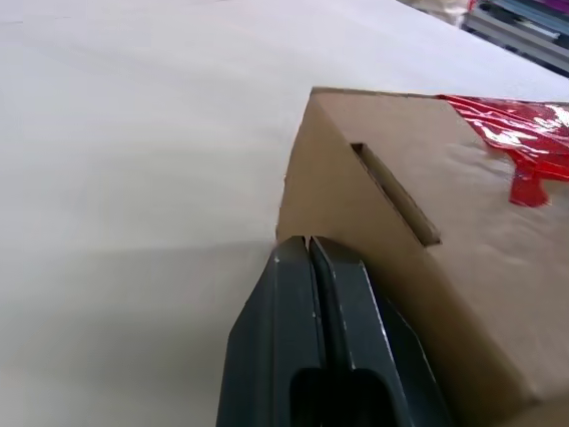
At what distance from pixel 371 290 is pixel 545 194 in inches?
2.21

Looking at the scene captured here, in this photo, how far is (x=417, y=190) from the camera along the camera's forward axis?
0.087 meters

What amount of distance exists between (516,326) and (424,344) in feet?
0.050

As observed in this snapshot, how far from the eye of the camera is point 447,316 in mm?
66

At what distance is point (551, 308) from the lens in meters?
0.068

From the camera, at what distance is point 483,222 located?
82 millimetres

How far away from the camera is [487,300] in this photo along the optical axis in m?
0.066

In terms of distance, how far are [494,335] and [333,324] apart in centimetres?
2.6

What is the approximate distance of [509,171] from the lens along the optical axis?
3.93 inches

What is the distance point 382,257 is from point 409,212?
11 mm

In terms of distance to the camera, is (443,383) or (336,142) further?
(336,142)

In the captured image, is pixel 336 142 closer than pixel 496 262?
No

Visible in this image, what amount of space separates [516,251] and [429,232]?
0.018 metres

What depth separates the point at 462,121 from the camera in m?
0.119

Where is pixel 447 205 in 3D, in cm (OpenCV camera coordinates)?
(3.5, -0.2, 8.5)

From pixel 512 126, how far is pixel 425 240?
6.9 cm

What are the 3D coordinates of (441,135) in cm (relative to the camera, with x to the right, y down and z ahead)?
(4.3, -2.1, 11.0)

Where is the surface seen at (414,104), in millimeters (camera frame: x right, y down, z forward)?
(40, -34, 124)

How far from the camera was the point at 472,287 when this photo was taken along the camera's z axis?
0.068 m

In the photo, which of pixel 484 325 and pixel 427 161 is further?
pixel 427 161

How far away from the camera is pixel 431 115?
0.392ft
